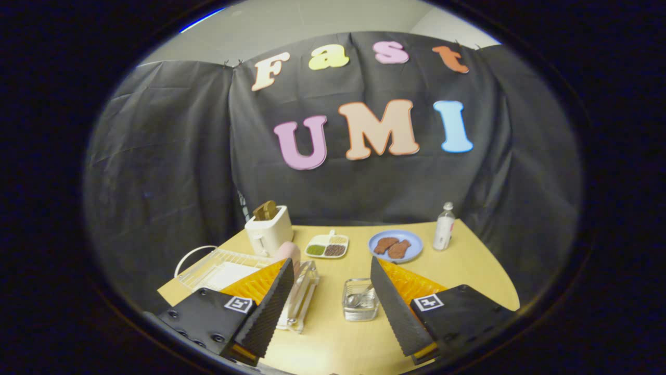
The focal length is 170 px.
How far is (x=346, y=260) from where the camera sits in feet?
1.742

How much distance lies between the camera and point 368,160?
0.792 metres

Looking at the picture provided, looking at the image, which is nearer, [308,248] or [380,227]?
[308,248]

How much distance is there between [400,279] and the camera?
10.0 centimetres

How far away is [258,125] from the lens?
2.643ft

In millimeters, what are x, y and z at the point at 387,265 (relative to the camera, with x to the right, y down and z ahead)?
(41, 66, 121)

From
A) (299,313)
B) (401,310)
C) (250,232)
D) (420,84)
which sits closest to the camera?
(401,310)

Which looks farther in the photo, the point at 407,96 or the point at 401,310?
the point at 407,96

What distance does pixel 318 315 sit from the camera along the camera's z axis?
307mm

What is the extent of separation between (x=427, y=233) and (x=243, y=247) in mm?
809

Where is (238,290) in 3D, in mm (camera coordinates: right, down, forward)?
(-62, 69, 77)

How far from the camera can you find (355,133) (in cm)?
76.6

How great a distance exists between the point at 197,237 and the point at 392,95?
4.222ft

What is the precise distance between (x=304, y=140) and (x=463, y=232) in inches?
36.36

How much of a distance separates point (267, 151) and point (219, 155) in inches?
11.58

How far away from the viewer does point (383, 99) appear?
0.685m

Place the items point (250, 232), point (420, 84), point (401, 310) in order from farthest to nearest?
point (420, 84)
point (250, 232)
point (401, 310)

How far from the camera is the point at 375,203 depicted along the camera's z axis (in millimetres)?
845

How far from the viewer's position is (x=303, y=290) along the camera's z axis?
33.2cm

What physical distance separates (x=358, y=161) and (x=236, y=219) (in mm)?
808

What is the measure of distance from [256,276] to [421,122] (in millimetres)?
868

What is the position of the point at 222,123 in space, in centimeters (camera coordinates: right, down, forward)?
(-67.1, -48.1, 75.5)
